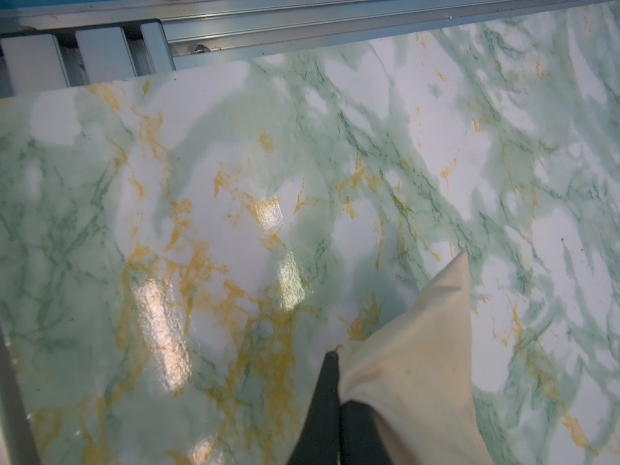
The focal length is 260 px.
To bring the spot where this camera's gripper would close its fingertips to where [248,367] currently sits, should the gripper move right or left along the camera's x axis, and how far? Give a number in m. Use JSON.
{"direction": "left", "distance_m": 0.037}

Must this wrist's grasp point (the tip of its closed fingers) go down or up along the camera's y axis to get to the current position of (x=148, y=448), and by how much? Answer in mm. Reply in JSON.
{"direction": "down", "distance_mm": 37}

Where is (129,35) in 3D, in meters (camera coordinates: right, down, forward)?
(-0.100, -0.104, 0.150)

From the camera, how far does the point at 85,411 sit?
0.12m

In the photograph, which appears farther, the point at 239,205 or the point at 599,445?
the point at 599,445

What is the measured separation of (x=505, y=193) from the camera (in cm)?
16.2

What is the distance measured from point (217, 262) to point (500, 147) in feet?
0.62

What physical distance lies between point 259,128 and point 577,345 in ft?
0.79

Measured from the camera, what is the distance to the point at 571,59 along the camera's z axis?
18.5cm

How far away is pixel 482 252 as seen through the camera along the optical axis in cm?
15.5

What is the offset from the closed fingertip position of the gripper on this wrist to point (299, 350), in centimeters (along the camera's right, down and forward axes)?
(-1.4, 0.8, 3.4)

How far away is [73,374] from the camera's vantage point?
11.6 centimetres

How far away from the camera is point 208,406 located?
123 mm

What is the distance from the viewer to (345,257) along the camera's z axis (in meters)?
0.14

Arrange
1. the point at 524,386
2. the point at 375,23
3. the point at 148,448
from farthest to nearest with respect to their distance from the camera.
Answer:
the point at 375,23, the point at 524,386, the point at 148,448

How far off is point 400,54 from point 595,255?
0.20m

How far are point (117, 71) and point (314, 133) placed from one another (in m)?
0.11

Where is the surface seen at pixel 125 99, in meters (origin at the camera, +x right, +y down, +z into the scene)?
(-0.085, -0.058, 0.126)

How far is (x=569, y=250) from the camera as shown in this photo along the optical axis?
0.17m

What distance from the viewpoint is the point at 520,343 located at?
155mm

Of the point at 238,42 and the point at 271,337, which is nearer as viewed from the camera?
the point at 271,337

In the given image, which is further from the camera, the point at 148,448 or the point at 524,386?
the point at 524,386

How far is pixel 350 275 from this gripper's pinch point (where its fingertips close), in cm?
5.0

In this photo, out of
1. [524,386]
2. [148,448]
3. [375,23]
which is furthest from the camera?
[375,23]

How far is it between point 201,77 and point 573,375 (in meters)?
0.28

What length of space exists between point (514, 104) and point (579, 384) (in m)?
0.18

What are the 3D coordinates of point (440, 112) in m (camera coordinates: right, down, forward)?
(0.084, -0.072, 0.157)
